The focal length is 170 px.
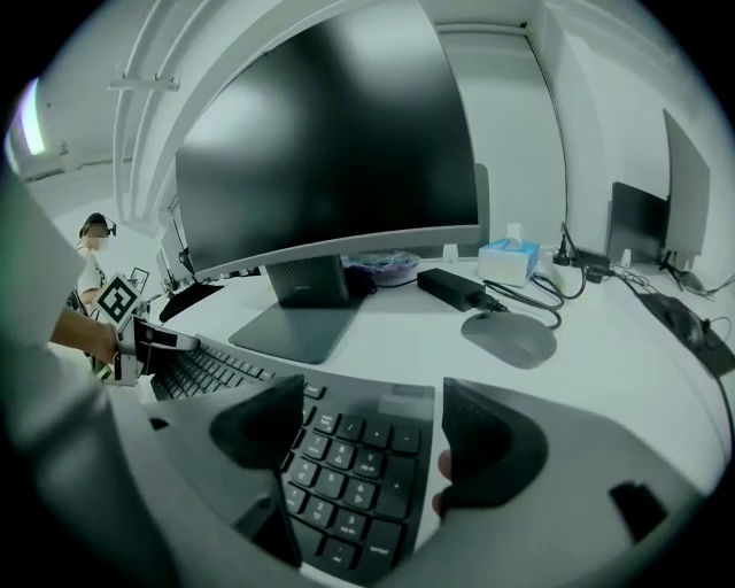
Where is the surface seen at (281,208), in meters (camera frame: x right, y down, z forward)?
(-0.105, -0.100, 0.182)

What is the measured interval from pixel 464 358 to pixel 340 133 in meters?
0.26

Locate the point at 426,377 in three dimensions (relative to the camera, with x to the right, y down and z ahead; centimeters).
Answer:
(5.6, 8.4, 15.8)

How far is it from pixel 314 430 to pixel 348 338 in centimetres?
13.5

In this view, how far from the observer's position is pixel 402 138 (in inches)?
4.80

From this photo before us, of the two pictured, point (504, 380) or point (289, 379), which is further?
point (504, 380)

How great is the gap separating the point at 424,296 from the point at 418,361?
15.4 centimetres

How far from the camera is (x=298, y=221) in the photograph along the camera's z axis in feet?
0.60

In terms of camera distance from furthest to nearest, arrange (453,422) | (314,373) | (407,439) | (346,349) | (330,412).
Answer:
(346,349) → (314,373) → (330,412) → (407,439) → (453,422)

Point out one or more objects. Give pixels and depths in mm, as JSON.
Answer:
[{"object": "power brick", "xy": [454, 287], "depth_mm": 260}]

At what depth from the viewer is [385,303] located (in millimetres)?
309

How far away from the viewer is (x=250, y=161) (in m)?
0.17

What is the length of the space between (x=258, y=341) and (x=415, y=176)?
0.30m

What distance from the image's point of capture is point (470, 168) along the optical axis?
0.12 meters

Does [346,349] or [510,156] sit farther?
[510,156]

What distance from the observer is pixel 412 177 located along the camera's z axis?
0.13m

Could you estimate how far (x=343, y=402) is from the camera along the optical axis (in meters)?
0.13

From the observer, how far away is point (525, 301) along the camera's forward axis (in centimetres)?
21.8
